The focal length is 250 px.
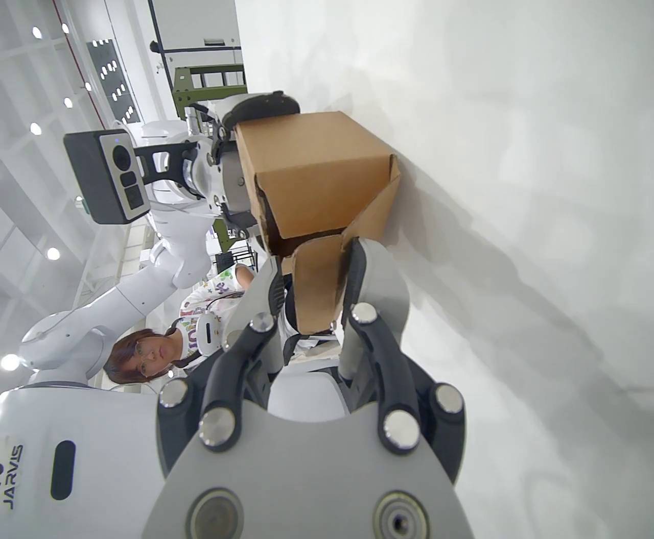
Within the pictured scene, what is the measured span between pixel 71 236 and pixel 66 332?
17.749 ft

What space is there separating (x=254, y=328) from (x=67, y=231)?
593.5 centimetres

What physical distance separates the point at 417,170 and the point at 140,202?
215 mm

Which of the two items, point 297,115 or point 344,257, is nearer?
point 344,257

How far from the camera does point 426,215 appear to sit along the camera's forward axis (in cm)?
13.0

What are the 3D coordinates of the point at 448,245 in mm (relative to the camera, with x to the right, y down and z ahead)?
(64, -5, 120)

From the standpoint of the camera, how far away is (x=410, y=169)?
13.2 centimetres

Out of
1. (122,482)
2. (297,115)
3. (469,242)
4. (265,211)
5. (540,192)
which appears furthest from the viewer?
(122,482)

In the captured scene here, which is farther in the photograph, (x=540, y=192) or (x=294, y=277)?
(x=294, y=277)

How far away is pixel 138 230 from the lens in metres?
5.22

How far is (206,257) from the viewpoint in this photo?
1.842 ft

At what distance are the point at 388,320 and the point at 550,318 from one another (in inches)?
2.32

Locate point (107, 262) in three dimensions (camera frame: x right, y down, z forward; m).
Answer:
(-4.488, 0.167, 4.826)

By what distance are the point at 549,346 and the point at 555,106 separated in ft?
0.27

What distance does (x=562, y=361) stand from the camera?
80 mm

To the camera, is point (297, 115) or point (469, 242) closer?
point (469, 242)

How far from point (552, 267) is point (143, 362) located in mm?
1080

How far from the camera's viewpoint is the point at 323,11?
6.47 inches

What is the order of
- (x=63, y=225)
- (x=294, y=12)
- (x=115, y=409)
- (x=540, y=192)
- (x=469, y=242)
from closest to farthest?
(x=540, y=192) → (x=469, y=242) → (x=294, y=12) → (x=115, y=409) → (x=63, y=225)

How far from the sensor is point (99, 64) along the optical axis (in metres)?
4.29

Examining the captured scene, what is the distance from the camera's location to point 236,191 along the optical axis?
0.745ft

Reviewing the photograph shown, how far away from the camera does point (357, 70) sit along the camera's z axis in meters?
0.15

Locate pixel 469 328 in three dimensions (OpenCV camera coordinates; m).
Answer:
(0.076, 0.039, 0.121)
